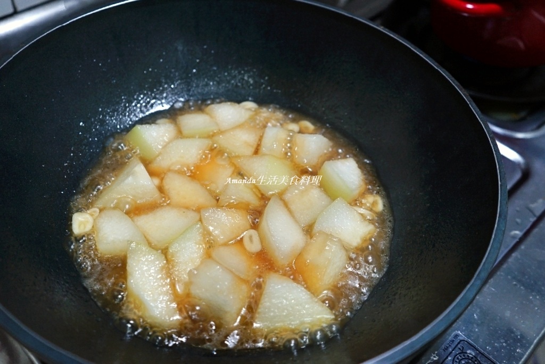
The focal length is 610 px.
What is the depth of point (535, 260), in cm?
42.9
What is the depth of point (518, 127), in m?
0.508
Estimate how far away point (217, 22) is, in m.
0.488
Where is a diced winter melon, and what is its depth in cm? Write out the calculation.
Pixel: (151, 286)
Opposite edges: (134, 241), (165, 327)
Span in pixels = √((165 − 134)² + (327 − 241)²) = 91 px
True span ≈ 5.7 cm
Distance = focal length × true span ÷ span in pixels = 610 × 5.7 ÷ 91 = 38.2 cm
